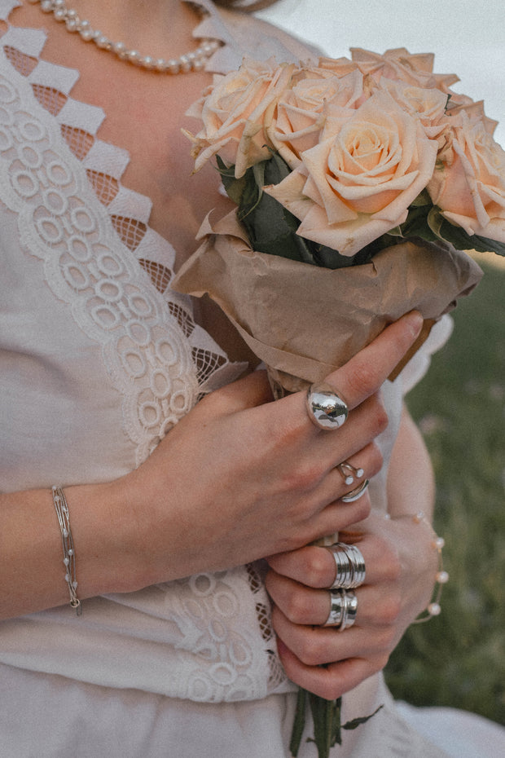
which nearer the pearl bracelet at <67, 547> vs the rose bloom at <360, 175>	The rose bloom.
the stacked silver ring at <348, 566> range from camera	22.2 inches.
range the rose bloom at <360, 175> to the stacked silver ring at <348, 566>	8.5 inches.
distance the brown kraft paper wrap at <321, 299> to the pearl bracelet at <67, 547>	6.9 inches.
